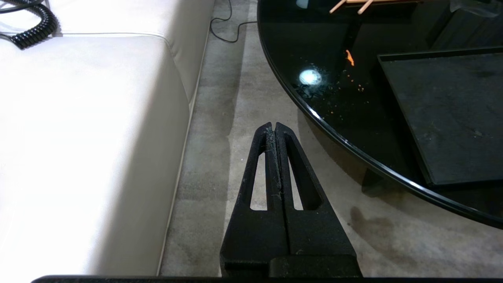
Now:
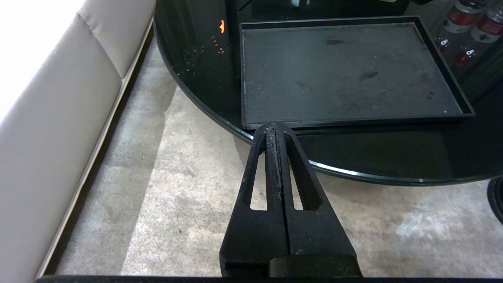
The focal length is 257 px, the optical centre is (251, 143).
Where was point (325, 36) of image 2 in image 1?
[472, 67]
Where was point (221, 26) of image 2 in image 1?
[348, 58]
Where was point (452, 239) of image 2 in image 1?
out of view
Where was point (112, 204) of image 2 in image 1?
[189, 243]
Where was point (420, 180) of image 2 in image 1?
out of view
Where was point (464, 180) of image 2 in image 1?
out of view
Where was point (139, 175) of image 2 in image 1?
[213, 209]
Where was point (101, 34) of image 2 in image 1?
[180, 60]
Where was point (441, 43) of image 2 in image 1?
out of view
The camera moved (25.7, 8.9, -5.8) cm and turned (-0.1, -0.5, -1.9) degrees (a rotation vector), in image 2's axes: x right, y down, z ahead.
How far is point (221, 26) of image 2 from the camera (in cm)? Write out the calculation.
Same point in image 1: (348, 58)
Lens distortion: small
With the camera's turn undone = (348, 58) rotated by (0.1, 0.5, 1.9) degrees = (353, 61)
Parallax in x = 353 - 221 = 132 px
Pixels from centre = 353 - 251 = 102 px
Depth = (focal length * move right - pixels from centre * move ahead) / parallax = (257 * 25.7 - 102 * (-5.8)) / 132 = (6604.9 - (-591.6)) / 132 = 7196.5 / 132 = 54.5 cm
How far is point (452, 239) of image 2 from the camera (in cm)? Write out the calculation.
Same point in image 1: out of view, so can't triangulate
Depth ~ 73.2 cm
